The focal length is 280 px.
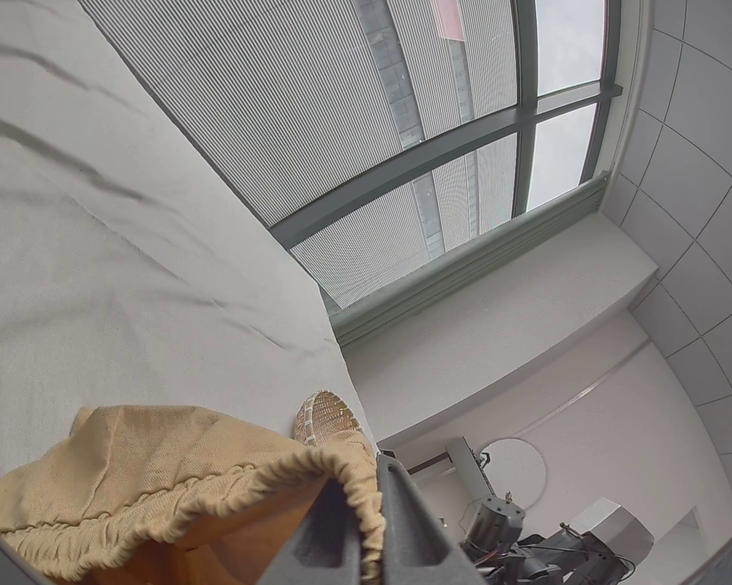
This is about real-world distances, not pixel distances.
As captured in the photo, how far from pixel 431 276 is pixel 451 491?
1.924m

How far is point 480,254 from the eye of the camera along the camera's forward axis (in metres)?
1.945

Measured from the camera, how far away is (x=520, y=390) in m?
2.257

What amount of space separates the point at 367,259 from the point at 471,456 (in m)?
1.708

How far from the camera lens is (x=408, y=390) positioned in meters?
1.931

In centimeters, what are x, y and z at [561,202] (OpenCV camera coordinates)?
(152.9, -73.4, 187.3)

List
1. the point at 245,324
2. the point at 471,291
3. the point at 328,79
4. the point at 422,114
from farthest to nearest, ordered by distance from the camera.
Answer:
the point at 471,291
the point at 422,114
the point at 328,79
the point at 245,324

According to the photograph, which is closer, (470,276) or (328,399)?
(328,399)

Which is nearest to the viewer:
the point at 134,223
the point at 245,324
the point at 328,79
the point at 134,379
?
the point at 134,379

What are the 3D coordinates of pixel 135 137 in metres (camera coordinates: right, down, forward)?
(-0.544, -0.381, 0.492)

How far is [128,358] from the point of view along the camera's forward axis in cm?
28.2

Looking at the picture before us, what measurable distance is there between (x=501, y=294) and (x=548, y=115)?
1.317 metres

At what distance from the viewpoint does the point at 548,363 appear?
2.190 m

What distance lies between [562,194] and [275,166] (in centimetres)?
208.6

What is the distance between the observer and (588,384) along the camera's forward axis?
2.066 metres

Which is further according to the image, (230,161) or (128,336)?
(230,161)

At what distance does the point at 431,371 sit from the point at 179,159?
6.243ft

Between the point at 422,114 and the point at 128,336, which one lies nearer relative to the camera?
the point at 128,336

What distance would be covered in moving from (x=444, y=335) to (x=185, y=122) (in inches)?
79.25

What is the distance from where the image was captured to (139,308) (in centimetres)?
33.7

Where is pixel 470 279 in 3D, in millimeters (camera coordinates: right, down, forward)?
(834, -108, 2138)

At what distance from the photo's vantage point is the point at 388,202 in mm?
1490

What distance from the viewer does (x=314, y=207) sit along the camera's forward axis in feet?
4.648
